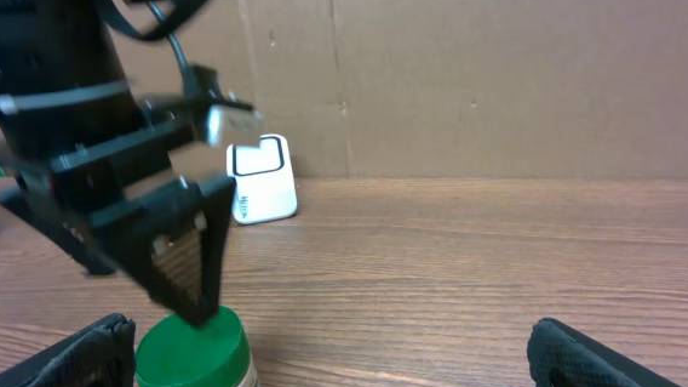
Of the surface at (506,289) and the surface at (145,238), the shallower in depth is the surface at (145,238).
The 3D distance between the surface at (431,57) and the surface at (80,180) comes to 492 millimeters.
From where the picture was taken, the surface at (80,180) is about 148 millimeters away.
The surface at (28,180) has a depth from the camera of 160 millimeters.
The surface at (663,131) sits 515 millimeters from the camera.
The estimated depth of the surface at (431,57) from the camera is 546 millimeters.
